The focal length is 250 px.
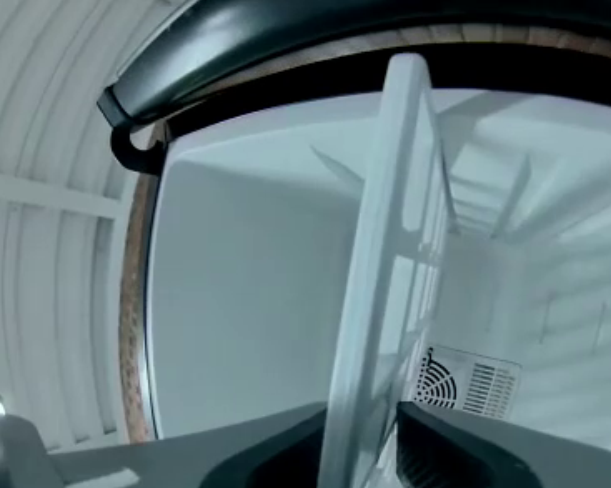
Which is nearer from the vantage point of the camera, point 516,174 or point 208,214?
point 516,174

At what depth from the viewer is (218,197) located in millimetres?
177

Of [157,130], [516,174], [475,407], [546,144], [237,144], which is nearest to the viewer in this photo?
[546,144]

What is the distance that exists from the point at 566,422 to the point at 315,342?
0.30 meters

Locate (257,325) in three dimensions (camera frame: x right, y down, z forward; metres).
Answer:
(-0.044, 0.070, 0.216)

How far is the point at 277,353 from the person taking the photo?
9.09 inches

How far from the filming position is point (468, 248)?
22.0cm

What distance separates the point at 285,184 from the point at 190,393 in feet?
0.55

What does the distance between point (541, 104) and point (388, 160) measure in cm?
4.6

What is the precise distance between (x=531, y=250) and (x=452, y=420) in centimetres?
21.3

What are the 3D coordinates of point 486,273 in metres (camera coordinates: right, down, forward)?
(0.179, 0.026, 0.207)

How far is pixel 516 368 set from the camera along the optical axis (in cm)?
17.2

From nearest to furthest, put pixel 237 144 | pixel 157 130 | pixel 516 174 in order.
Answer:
pixel 516 174 → pixel 237 144 → pixel 157 130

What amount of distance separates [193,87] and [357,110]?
7.2 centimetres

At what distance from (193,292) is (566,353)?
1.099 ft

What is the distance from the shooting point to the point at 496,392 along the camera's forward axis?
0.18 metres

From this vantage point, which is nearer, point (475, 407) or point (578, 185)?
point (578, 185)

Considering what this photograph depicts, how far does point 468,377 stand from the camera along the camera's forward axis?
200 mm

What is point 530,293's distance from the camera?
17.8cm

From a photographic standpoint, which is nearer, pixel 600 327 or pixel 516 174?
pixel 516 174

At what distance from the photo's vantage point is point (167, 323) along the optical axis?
160 millimetres

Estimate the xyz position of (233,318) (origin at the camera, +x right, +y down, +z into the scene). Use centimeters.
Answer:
(-5.8, 5.7, 19.7)

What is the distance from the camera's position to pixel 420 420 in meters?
0.07
